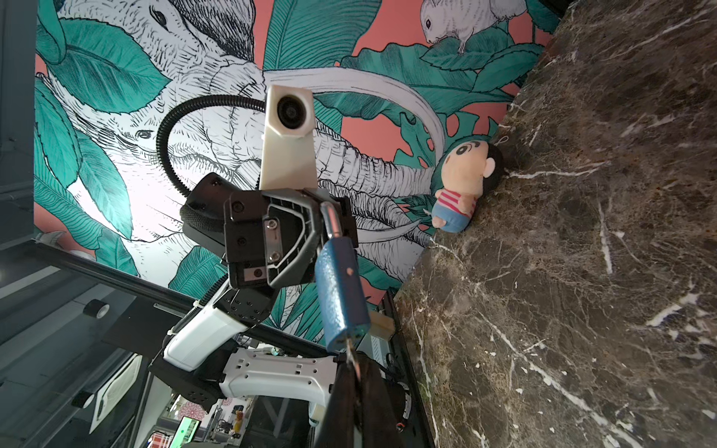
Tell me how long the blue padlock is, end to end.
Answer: 59 mm
